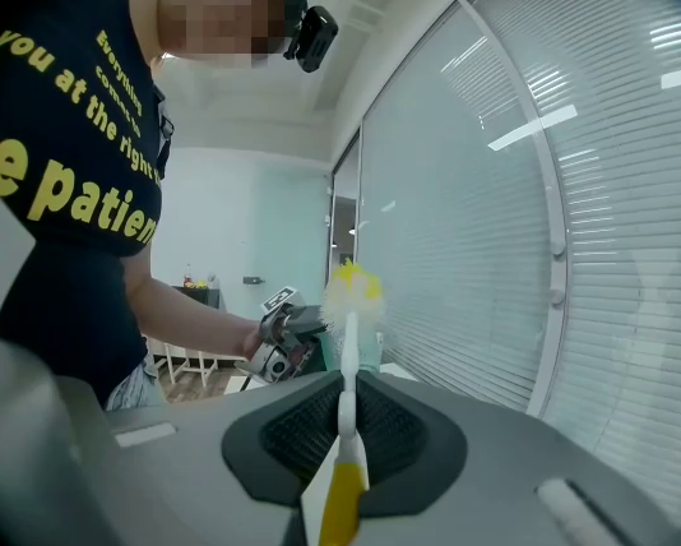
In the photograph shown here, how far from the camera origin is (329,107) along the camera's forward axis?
2.299 metres

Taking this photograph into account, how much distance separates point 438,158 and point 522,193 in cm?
37.1

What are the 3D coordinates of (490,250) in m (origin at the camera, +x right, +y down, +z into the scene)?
(0.398, -0.062, 0.424)

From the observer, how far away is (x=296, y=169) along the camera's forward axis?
2.172 meters

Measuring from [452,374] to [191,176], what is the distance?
2.865 m

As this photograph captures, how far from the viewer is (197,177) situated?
182.8cm

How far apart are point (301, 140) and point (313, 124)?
345mm

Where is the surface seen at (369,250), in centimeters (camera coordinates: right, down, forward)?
(17.5, -13.7, 115.3)

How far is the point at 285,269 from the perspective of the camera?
2149mm

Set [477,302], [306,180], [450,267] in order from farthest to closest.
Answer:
1. [306,180]
2. [450,267]
3. [477,302]

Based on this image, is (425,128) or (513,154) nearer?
(513,154)

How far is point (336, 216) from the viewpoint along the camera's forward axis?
2348 mm

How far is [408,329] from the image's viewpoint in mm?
745

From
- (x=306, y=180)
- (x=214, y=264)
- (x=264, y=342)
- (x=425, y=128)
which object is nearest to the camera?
(x=264, y=342)

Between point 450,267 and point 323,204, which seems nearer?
point 450,267

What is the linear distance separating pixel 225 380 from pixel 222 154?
8.429 ft

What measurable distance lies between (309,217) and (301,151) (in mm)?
895

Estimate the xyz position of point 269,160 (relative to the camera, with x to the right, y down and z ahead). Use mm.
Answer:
(-869, -1368, 2077)

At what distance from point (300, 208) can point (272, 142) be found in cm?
96.0

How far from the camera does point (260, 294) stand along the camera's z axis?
2066 mm

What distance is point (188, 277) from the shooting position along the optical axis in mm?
1811

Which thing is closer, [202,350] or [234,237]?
[202,350]

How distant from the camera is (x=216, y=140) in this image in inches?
73.49
